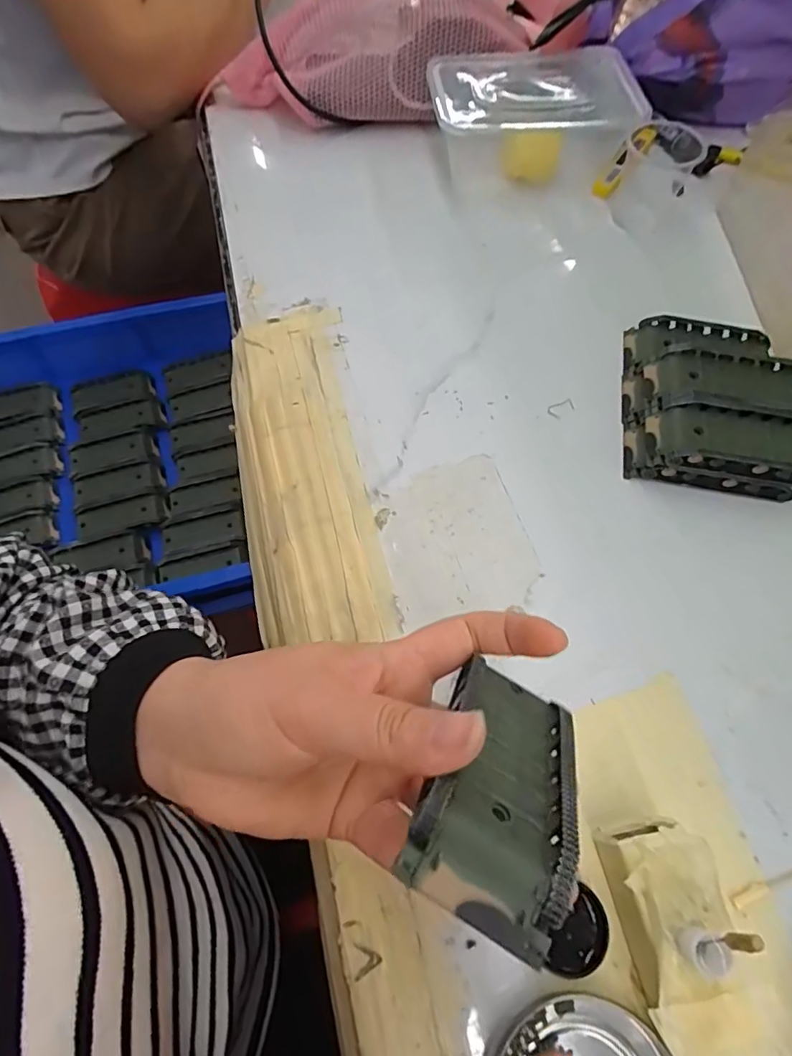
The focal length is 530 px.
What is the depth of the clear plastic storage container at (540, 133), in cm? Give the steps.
Endpoints: (433, 113), (652, 113)
True size ≈ 18.9 cm
Apparent size = 652 − 433 = 219 px
Depth = focal length × true size / apparent size = 530 × 18.9 / 219 = 45.7 cm
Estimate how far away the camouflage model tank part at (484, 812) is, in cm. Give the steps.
Endpoints: (552, 702), (474, 930)
True size ≈ 7.9 cm
Apparent size = √((552 − 474)² + (930 − 702)²) = 241 px
Depth = focal length × true size / apparent size = 530 × 7.9 / 241 = 17.4 cm
